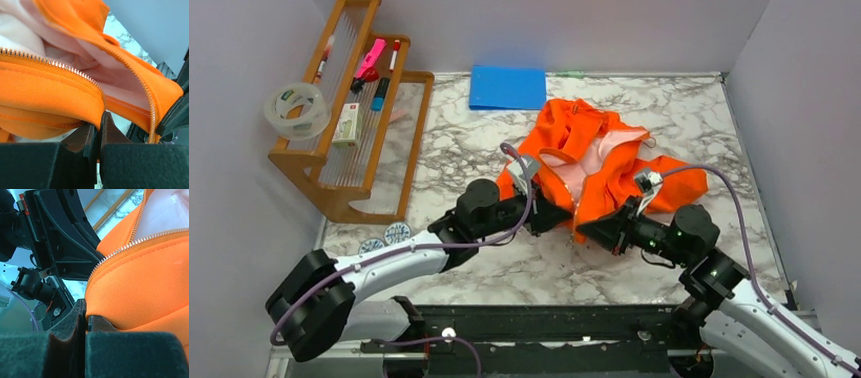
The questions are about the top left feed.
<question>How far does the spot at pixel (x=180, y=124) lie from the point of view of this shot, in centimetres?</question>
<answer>14.5 centimetres.</answer>
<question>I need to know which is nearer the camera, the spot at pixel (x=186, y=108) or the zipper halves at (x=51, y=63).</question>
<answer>The zipper halves at (x=51, y=63).</answer>
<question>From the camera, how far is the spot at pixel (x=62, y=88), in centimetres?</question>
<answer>10.6 centimetres.</answer>
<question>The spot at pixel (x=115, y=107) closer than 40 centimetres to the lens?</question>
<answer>Yep.</answer>
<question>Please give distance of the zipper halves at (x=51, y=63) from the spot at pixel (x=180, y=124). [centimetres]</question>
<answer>13.1 centimetres.</answer>
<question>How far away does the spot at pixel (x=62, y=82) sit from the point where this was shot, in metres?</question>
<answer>0.107 metres.</answer>
